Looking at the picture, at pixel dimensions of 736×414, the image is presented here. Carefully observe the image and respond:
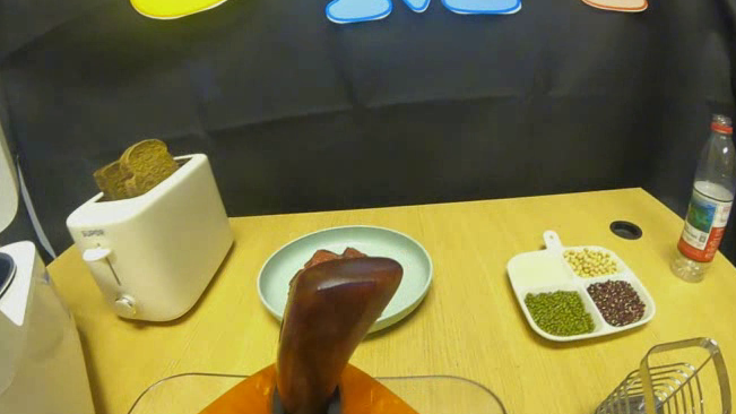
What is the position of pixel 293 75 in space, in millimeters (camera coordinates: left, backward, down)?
(121, -582, -260)

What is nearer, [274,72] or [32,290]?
[32,290]

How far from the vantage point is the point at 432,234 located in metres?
0.512

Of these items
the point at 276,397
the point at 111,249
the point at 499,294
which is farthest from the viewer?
the point at 499,294

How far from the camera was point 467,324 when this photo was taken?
1.111 ft

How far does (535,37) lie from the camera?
1.750 ft

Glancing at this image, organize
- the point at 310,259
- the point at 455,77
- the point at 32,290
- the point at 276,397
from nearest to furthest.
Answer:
the point at 276,397 → the point at 32,290 → the point at 310,259 → the point at 455,77

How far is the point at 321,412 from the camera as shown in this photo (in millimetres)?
99

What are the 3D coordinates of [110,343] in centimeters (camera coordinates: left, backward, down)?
(29.7, -32.2, 18.8)

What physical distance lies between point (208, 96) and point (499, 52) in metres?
0.530

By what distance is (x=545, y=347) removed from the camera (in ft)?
0.950

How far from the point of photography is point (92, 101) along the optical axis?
1.873 ft

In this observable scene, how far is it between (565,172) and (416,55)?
0.371 metres

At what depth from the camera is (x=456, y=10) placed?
0.530 meters

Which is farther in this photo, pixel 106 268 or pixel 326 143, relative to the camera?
pixel 326 143

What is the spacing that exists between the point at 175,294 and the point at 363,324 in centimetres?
35.4

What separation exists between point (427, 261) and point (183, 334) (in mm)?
295

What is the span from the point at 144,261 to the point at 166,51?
18.99 inches

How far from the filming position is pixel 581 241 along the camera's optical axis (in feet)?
1.450

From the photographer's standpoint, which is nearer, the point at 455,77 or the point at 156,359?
the point at 156,359

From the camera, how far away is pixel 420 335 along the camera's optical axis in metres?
0.332

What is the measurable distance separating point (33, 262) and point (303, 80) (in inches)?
20.30

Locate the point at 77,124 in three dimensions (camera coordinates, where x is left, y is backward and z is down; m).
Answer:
(0.626, -0.590, -0.214)
